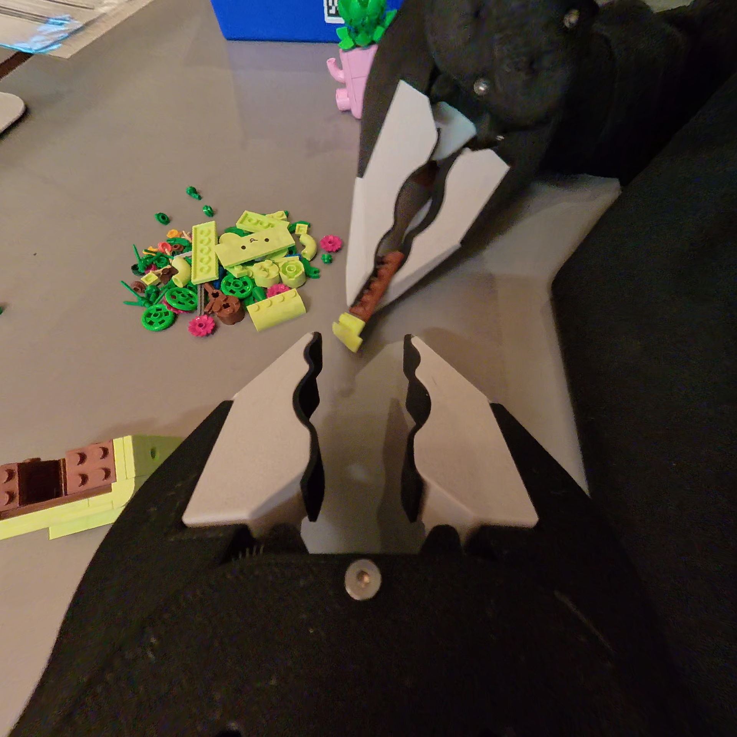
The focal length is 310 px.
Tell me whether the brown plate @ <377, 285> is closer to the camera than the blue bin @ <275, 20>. Yes
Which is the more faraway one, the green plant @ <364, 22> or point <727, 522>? green plant @ <364, 22>
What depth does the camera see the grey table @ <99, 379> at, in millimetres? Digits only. 175
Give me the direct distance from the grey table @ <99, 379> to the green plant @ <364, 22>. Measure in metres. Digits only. 0.304
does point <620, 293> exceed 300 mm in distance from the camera No
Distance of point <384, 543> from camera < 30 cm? Yes
